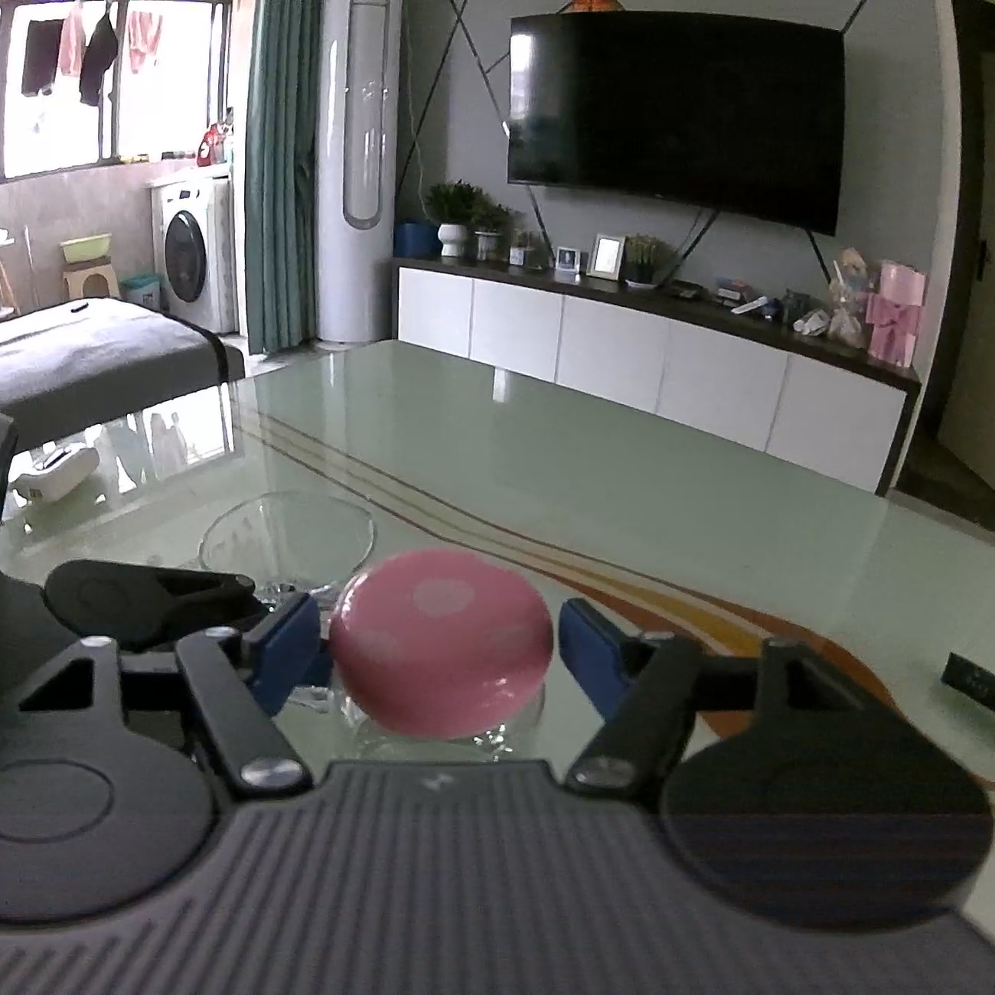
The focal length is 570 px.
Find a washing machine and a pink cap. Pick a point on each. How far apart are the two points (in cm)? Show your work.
Washing machine: pixel (194, 236), depth ~ 247.6 cm
Pink cap: pixel (441, 641), depth ~ 11.9 cm
Offset across the image ~ 175.2 cm
Depth offset = 247.6 - 11.9 = 235.7 cm
Straight-line distance = sqrt(offset across the image**2 + depth offset**2) = sqrt(175.2**2 + 235.7**2) = 293.7 cm
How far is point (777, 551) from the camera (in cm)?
41.4
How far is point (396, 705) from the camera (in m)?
0.116
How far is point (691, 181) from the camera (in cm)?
163.1
